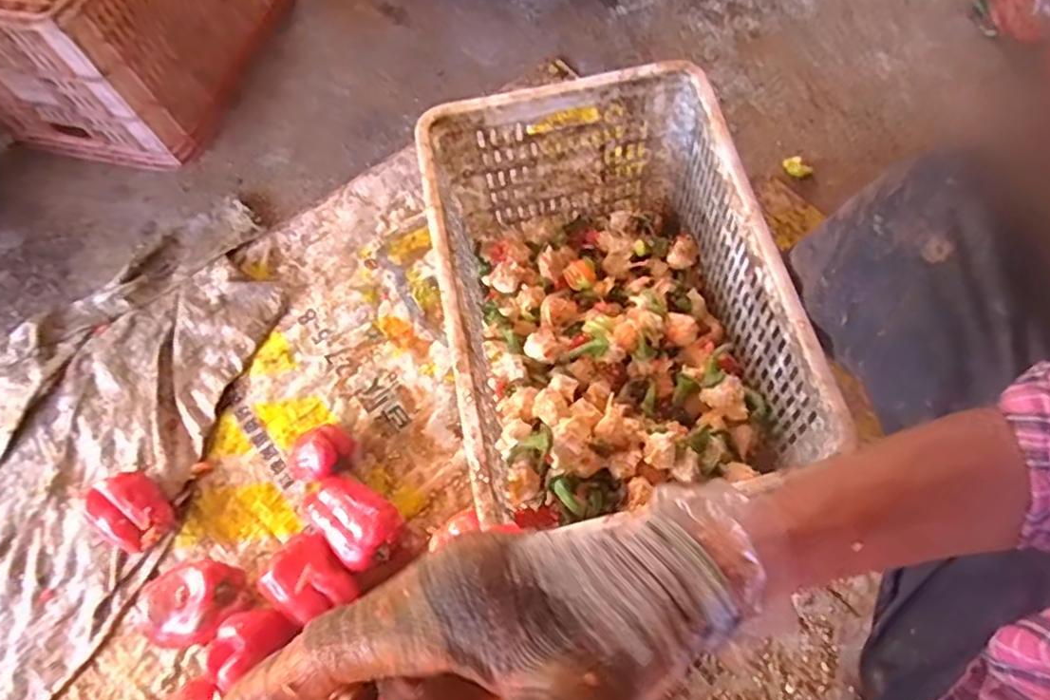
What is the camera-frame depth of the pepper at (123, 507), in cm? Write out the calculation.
Edges: (103, 478), (154, 543)
True span across the line of sight ≈ 10.4 cm
Apparent span = √((154 − 103)² + (543 − 478)²) = 83 px
Focal length ≈ 650 px
Distance = focal length × true span / apparent span = 650 × 10.4 / 83 = 81.4 cm
